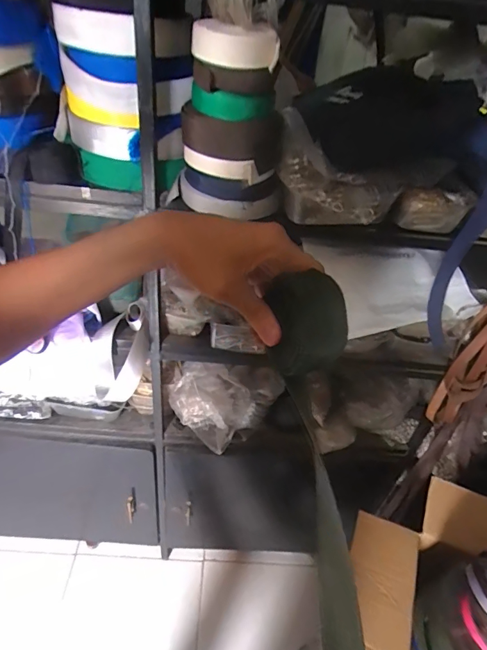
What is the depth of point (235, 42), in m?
0.432
